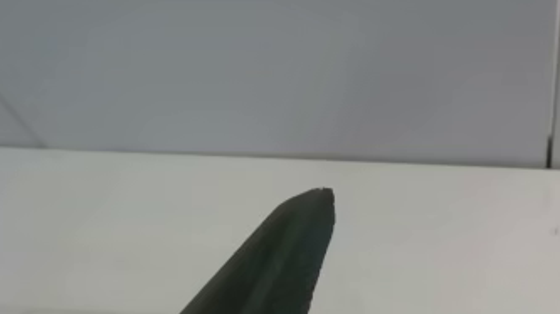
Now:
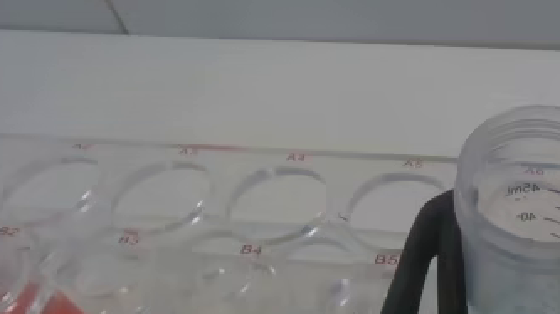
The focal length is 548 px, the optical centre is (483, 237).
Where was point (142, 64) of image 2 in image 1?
[54, 176]
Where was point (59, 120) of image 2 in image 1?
out of view
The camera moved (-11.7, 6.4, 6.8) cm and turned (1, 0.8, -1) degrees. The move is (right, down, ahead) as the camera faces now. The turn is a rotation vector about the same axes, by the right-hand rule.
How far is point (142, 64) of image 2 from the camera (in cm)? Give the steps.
In image 1: (54, 176)
Lens distortion: too large to triangulate
Depth ≈ 33.7 cm
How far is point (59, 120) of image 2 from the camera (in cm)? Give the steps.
In image 1: out of view, so can't triangulate
Depth ≈ 30.6 cm
